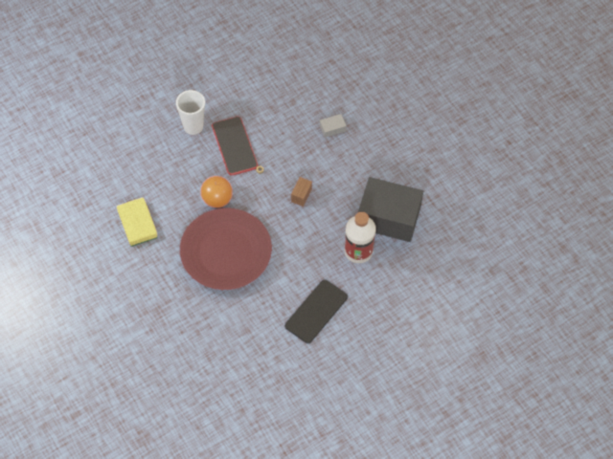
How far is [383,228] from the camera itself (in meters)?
2.964

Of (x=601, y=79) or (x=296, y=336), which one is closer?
(x=296, y=336)

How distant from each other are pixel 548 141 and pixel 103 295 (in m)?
1.100

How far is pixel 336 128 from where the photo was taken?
310.4cm

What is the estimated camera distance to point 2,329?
287.8 centimetres

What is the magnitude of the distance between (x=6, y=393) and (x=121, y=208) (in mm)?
490

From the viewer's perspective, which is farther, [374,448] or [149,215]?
[149,215]

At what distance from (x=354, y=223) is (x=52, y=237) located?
694 millimetres

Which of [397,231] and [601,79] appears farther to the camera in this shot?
[601,79]

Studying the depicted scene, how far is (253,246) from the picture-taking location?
297.4cm

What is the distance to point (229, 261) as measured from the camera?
295.7 centimetres

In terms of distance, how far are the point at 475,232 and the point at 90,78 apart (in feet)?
3.282

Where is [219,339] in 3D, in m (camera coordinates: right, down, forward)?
(-0.189, 0.241, 2.870)

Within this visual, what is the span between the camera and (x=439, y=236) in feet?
9.828

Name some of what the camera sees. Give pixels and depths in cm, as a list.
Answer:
- block (332, 125): 310.8 cm
- sponge (137, 222): 297.7 cm

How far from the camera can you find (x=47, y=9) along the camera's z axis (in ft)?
10.802

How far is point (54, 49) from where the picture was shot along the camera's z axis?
10.611 feet

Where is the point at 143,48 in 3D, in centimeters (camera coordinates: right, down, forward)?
(-40.1, -44.6, 323.8)
